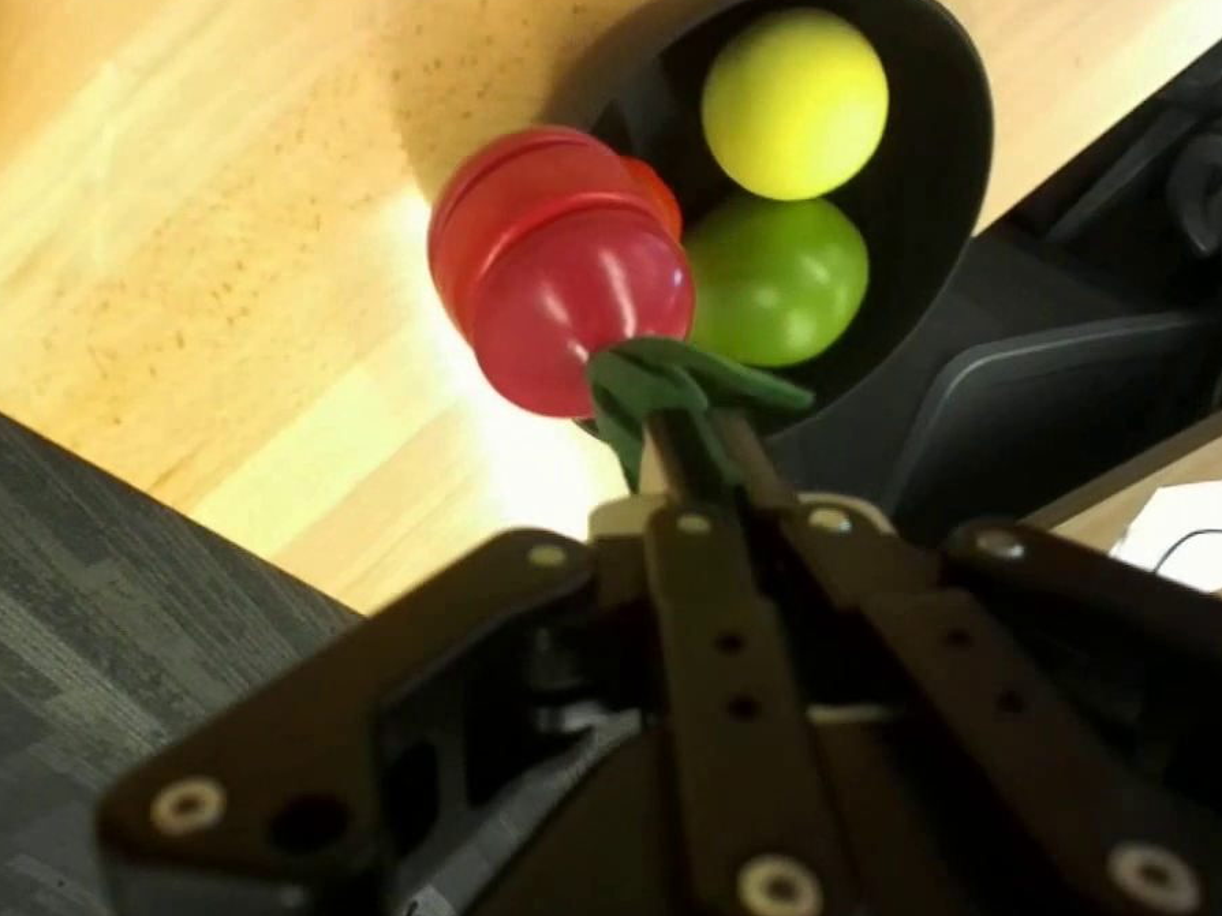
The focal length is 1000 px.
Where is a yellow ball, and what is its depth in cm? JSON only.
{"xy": [793, 100], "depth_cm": 31.3}
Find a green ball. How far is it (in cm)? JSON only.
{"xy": [776, 250], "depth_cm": 34.6}
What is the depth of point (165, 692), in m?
1.676
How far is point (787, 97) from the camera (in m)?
0.314
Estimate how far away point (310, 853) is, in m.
0.078
